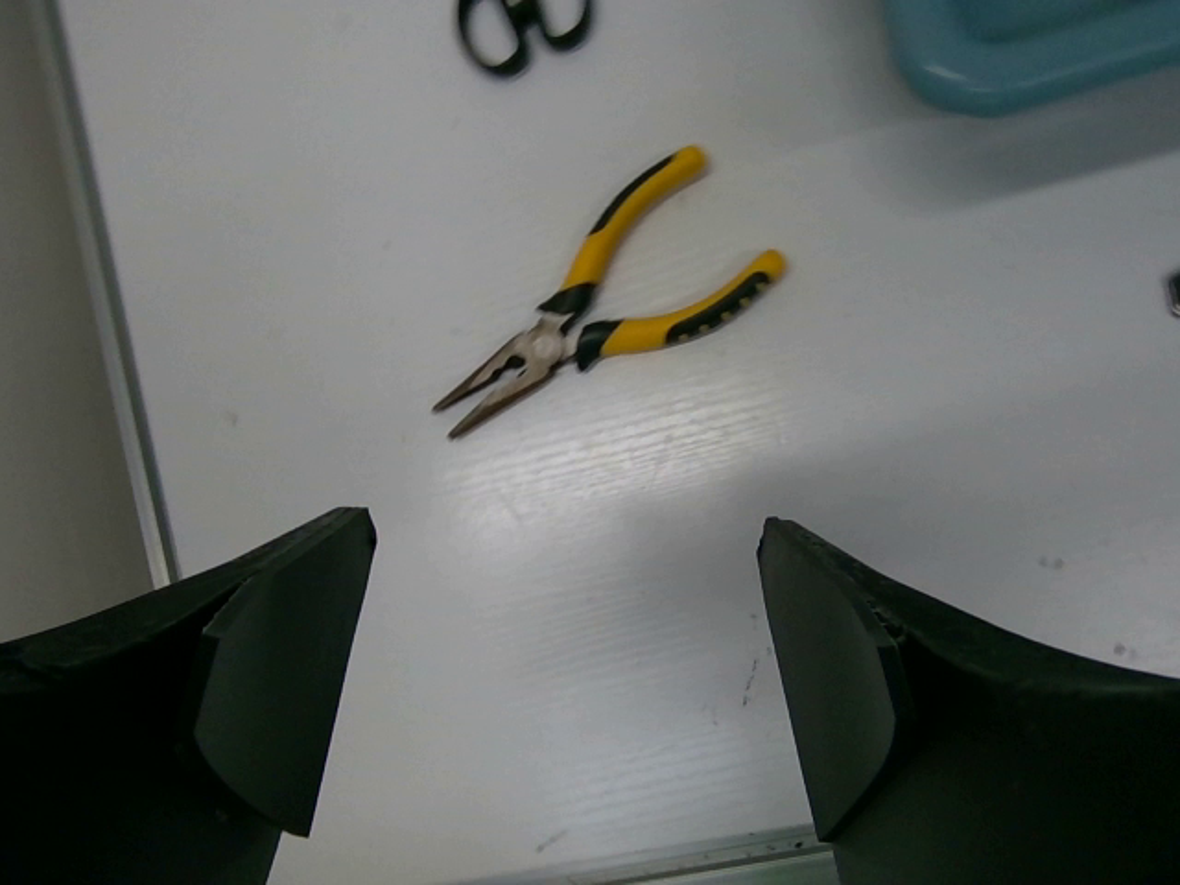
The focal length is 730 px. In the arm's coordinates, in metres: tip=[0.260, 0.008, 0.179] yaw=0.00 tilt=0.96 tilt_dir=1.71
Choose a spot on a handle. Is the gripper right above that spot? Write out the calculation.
Handle: pixel (613, 336)
Spot straight below the gripper: (656, 513)
Offset right in the image ≈ -0.017 m
Offset up in the image ≈ 0.075 m
Image right, in the arm's axes = (cos(yaw), sin(yaw)) = (cos(0.00), sin(0.00)) = (1.000, 0.000)
Image up, in the arm's axes = (-sin(yaw), cos(yaw)) = (0.000, 1.000)
Move = offset right · image right + offset up · image up = -0.017 · (1.000, 0.000) + 0.075 · (0.000, 1.000) = (-0.017, 0.075) m
Target = tip + move = (0.260, 0.008) + (-0.017, 0.075) = (0.243, 0.083) m
Length of the move = √((-0.017)² + 0.075²) = 0.077 m
Lined up (within 0.02 m)? 0.077 ≥ 0.02, so no
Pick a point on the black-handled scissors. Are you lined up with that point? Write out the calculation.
Black-handled scissors: pixel (563, 41)
Spot straight below the gripper: (656, 513)
Offset right in the image ≈ -0.040 m
Offset up in the image ≈ 0.212 m
Image right, in the arm's axes = (cos(yaw), sin(yaw)) = (cos(0.00), sin(0.00)) = (1.000, 0.000)
Image up, in the arm's axes = (-sin(yaw), cos(yaw)) = (0.000, 1.000)
Move = offset right · image right + offset up · image up = -0.040 · (1.000, 0.000) + 0.212 · (0.000, 1.000) = (-0.040, 0.212) m
Target = tip + move = (0.260, 0.008) + (-0.040, 0.212) = (0.220, 0.220) m
Length of the move = √((-0.040)² + 0.212²) = 0.216 m
Lined up (within 0.02 m)? 0.216 ≥ 0.02, so no
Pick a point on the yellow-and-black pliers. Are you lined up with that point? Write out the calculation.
Yellow-and-black pliers: pixel (539, 351)
Spot straight below the gripper: (656, 513)
Offset right in the image ≈ -0.050 m
Offset up in the image ≈ 0.071 m
Image right, in the arm's axes = (cos(yaw), sin(yaw)) = (cos(0.00), sin(0.00)) = (1.000, 0.000)
Image up, in the arm's axes = (-sin(yaw), cos(yaw)) = (0.000, 1.000)
Move = offset right · image right + offset up · image up = -0.050 · (1.000, 0.000) + 0.071 · (0.000, 1.000) = (-0.050, 0.071) m
Target = tip + move = (0.260, 0.008) + (-0.050, 0.071) = (0.210, 0.079) m
Length of the move = √((-0.050)² + 0.071²) = 0.087 m
Lined up (within 0.02 m)? 0.087 ≥ 0.02, so no
